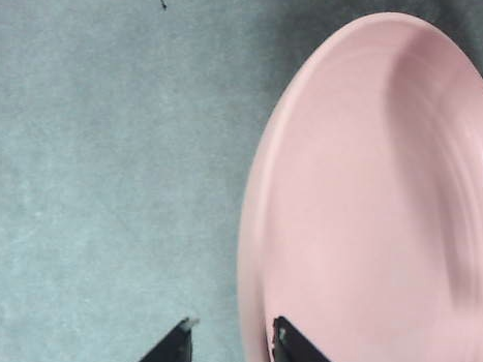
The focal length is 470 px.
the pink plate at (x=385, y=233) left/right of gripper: right
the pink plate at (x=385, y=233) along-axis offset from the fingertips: 8.8 cm
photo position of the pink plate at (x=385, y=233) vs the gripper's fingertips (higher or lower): higher
